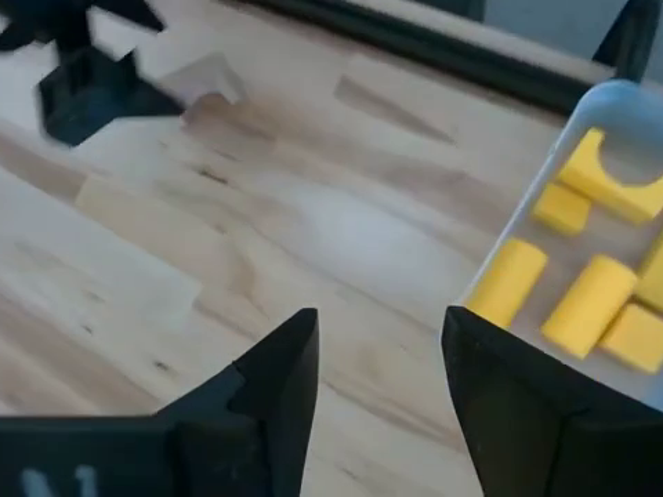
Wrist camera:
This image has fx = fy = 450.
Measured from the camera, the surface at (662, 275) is 10.5 inches away.
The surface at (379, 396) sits 12.4 inches from the camera.
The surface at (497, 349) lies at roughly 3.1 inches from the camera.
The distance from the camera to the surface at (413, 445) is 12.0 inches.
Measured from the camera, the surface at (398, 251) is 12.8 inches away.
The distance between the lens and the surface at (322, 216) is 13.5 inches.
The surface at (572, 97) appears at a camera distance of 11.9 inches.
